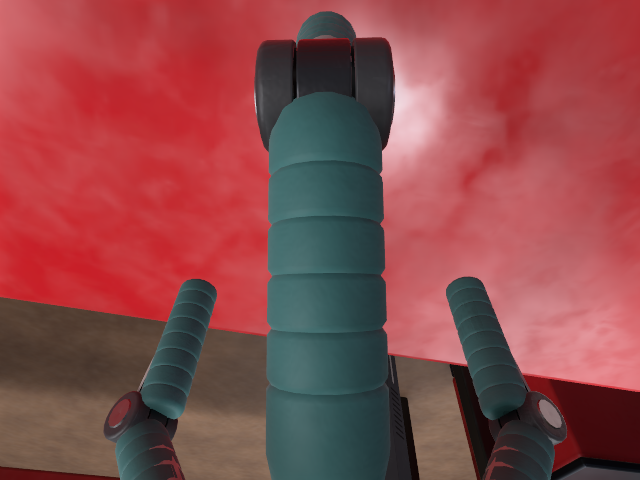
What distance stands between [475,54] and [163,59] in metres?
0.163

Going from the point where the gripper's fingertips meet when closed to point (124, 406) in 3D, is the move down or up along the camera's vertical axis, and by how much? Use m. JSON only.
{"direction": "down", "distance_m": 0.051}

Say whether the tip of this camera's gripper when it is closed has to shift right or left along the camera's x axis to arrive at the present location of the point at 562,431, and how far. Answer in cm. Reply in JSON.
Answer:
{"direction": "right", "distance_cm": 6.3}

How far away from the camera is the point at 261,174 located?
257 mm

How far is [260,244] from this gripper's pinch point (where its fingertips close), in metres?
0.173

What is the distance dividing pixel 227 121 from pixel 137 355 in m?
2.056

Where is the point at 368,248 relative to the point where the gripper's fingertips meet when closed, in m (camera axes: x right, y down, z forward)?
(0.002, 0.005, -0.090)

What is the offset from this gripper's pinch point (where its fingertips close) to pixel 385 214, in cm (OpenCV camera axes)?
(4.2, -1.4, 14.5)

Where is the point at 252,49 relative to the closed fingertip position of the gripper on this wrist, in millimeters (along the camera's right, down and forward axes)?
(-38, -95, 74)

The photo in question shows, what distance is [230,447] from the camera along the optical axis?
2753 millimetres

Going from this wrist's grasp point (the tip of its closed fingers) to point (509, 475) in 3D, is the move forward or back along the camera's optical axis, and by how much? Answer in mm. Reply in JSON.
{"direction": "back", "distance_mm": 39}

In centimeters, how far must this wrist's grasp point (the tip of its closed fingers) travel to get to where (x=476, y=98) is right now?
14.3

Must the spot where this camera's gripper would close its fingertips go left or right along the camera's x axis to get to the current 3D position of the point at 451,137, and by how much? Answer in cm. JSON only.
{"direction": "right", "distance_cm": 7.5}

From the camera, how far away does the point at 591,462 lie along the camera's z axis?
1.159 meters

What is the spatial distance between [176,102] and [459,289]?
7.18 inches

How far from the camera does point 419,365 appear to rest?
2010 mm

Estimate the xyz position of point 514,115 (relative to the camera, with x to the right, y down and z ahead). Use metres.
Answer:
(0.111, -0.071, 0.228)

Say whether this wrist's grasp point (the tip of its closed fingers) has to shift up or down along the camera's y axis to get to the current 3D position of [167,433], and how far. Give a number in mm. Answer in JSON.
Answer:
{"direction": "down", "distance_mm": 59}

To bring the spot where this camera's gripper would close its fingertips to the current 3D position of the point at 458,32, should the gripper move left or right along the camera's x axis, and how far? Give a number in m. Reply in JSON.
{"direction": "right", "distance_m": 0.066}

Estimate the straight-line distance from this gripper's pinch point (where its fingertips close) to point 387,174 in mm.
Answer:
135
